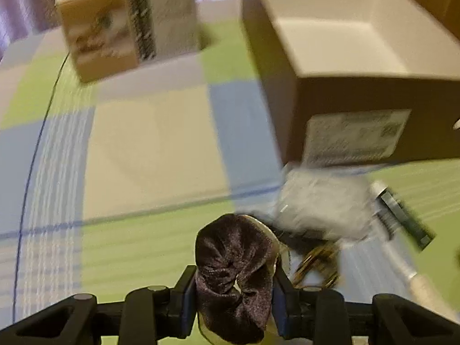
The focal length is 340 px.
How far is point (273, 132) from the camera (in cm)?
36.7
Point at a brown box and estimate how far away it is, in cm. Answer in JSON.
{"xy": [379, 102], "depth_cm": 27.2}
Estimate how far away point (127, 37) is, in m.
0.403
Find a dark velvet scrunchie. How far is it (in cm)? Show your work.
Pixel: (233, 262)
Edge pixels: (222, 339), (243, 215)
Span in the image = sqrt((243 - 222)**2 + (339 - 215)**2) = 126 px
True span ~ 5.2 cm
Distance from the camera = focal length * true span / span in the image = 340 * 5.2 / 126 = 14.0 cm
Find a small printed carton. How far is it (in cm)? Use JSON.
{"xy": [129, 16], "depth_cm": 37.9}
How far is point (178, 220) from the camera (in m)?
0.307
